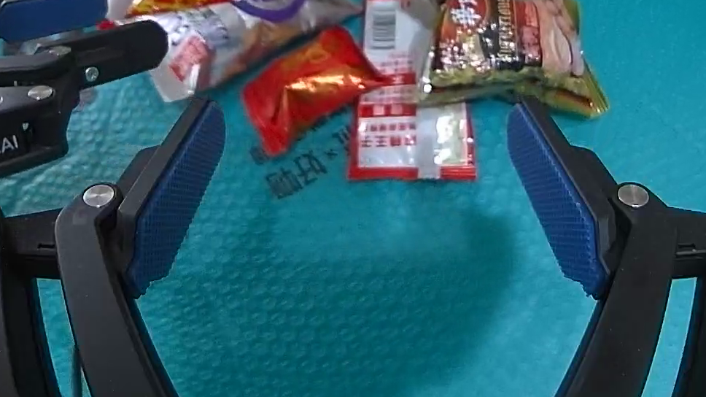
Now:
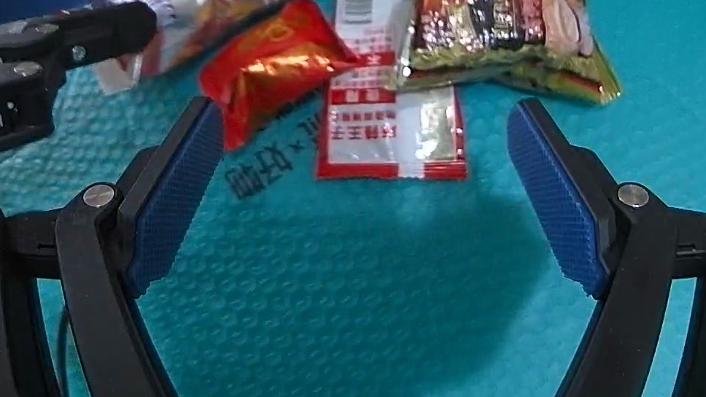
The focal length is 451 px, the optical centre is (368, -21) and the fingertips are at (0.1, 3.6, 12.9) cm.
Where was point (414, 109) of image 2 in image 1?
[431, 121]
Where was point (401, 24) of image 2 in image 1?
[422, 49]
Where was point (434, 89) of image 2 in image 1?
[449, 104]
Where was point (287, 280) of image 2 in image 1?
[310, 275]
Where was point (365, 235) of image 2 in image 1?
[383, 233]
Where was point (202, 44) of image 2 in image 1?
[246, 63]
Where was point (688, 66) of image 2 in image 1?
[672, 85]
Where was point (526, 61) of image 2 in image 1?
[527, 80]
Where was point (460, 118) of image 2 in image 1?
[471, 129]
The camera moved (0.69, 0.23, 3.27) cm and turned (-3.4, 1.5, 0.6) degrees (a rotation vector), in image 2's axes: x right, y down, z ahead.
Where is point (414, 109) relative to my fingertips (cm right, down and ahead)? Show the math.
Match in image 1: (431, 121)
Lens distortion: too large to triangulate
Depth by eye: about 17.3 cm
Right of the camera = (x - centre x) * depth / focal length = (414 - 368) * 17.3 / 451 = 1.8 cm
Down from the camera = (y - centre y) * depth / focal length = (109 - (-21)) * 17.3 / 451 = 5.0 cm
Offset = (right, down, depth) - fingertips = (1.8, 5.0, 17.3) - (0.1, 3.6, 12.9) = (1.7, 1.4, 4.4) cm
Between the fingers? no
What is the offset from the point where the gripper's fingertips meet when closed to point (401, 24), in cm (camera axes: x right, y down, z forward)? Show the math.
Match in image 1: (422, 49)
Lens distortion: small
With the camera's turn undone = (422, 49) rotated by (3.4, -1.5, -0.6) degrees = (410, 21)
Disparity in x = 410 - 401 = 9 px, too small to triangulate
Depth by eye: about 19.8 cm
Right of the camera = (x - centre x) * depth / focal length = (401 - 368) * 19.8 / 451 = 1.4 cm
Down from the camera = (y - centre y) * depth / focal length = (24 - (-21)) * 19.8 / 451 = 2.0 cm
Offset = (right, down, depth) - fingertips = (1.4, 2.0, 19.8) - (0.1, 3.6, 12.9) = (1.3, -1.6, 6.9) cm
Between the fingers? no
